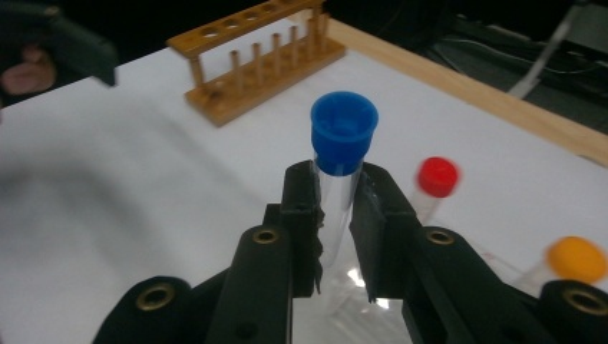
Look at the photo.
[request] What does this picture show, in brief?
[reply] It shows a black gripper holding a blue-capped clear tube over a white surface, with a wooden rack in the background.
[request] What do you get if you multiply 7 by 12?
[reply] Seven times twelve is 84.
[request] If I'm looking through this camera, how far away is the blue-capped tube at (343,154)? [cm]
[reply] It's about 6.6 cm away.
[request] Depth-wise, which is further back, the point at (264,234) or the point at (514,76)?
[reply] The point at (514,76) is farther.
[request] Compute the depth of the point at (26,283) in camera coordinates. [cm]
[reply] Roughly 24.4 cm.
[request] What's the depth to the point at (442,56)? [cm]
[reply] It's 167.7 cm away.
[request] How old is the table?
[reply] I can't tell from the photo.
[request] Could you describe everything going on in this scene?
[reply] A black gripper holds a clear tube with a blue cap above a white surface. A wooden rack with holes and pegs sits behind it, and a red cap and an orange cap are visible on the right. Part of a hand and a dark object show at the upper left.
